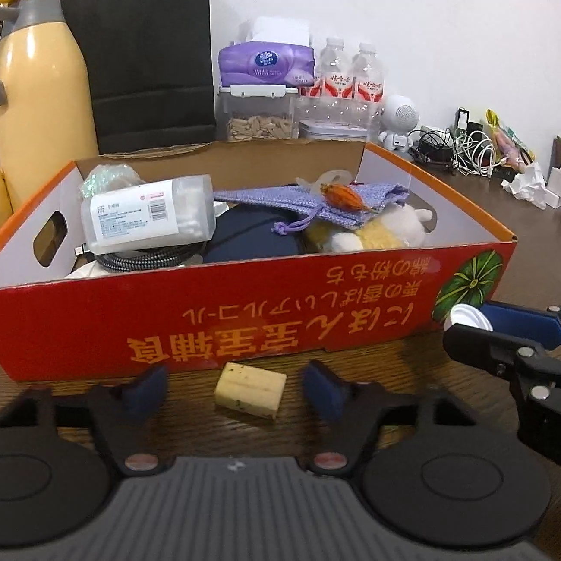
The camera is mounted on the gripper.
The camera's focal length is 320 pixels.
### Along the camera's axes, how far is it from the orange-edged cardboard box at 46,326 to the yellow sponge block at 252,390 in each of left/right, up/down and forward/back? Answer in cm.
right by 9.4, down by 3.0, forward by 1.6

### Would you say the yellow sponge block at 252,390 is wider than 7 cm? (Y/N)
N

